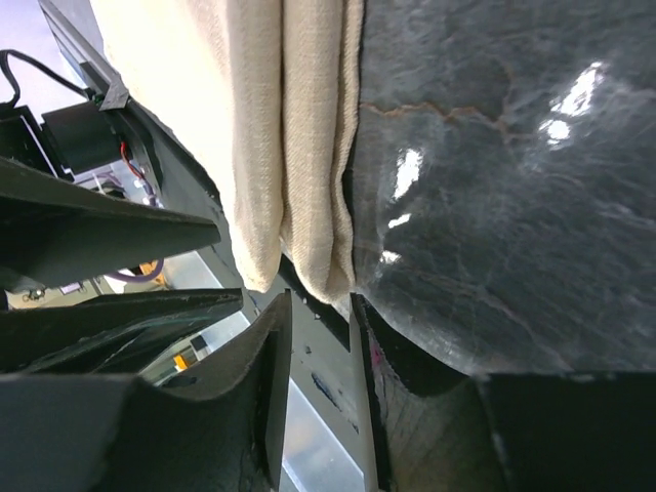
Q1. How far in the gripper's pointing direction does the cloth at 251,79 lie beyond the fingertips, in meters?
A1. 0.019 m

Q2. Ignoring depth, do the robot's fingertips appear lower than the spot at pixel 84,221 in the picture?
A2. Yes

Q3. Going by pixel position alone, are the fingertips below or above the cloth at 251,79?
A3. Below

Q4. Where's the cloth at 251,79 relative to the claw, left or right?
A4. Left

